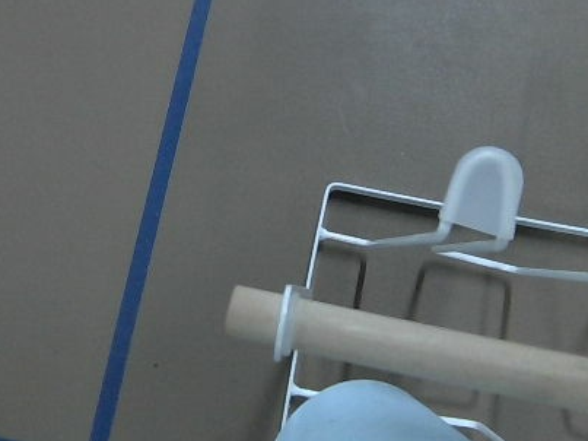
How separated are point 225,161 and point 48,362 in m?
0.140

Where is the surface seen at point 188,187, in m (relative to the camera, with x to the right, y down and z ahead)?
(-0.056, -0.018, 0.360)

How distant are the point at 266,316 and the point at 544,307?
21.3cm

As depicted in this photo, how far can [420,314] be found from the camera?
34.4 centimetres

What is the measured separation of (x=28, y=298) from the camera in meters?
0.358

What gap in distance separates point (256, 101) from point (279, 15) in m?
0.051

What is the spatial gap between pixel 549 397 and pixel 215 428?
0.211 m

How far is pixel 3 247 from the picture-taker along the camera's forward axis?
1.190 feet

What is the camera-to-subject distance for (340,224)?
1.150 feet

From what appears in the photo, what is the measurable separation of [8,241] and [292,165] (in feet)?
0.524

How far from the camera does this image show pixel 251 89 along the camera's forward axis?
36.5cm

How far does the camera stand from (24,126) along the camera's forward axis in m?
0.371

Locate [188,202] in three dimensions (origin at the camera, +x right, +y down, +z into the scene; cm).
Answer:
(-5.6, -1.0, 35.9)

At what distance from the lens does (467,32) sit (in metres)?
0.361

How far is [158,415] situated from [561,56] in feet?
0.919

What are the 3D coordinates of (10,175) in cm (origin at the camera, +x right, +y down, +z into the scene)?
(-15.6, -2.5, 36.8)

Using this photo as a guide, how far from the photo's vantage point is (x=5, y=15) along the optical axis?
1.247ft

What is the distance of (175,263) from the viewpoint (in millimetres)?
356
